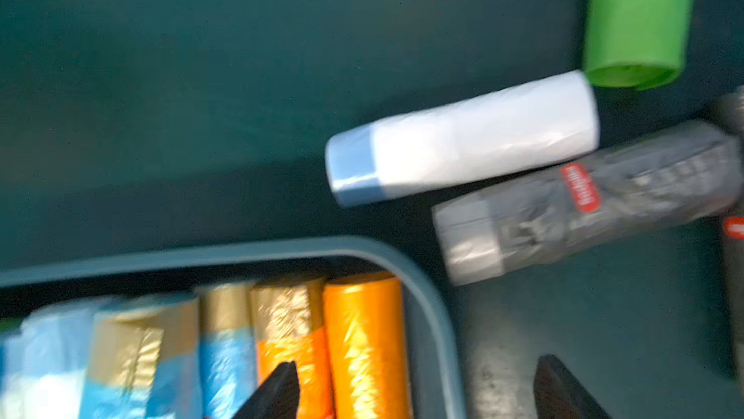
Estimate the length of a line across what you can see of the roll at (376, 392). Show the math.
Physical size: about 4.3 cm
Edge pixels: (335, 395), (409, 391)
Apparent size = sqrt((409 - 335)^2 + (395 - 391)^2) = 74 px
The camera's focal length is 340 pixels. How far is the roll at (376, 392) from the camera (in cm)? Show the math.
Distance from the camera = focal length * physical size / apparent size = 340 * 4.3 / 74 = 19.8 cm
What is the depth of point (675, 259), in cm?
20.4
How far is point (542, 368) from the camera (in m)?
0.09
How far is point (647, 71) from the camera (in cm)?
19.6
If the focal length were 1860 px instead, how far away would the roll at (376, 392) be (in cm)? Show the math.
Distance from the camera = focal length * physical size / apparent size = 1860 * 4.3 / 74 = 108.1 cm
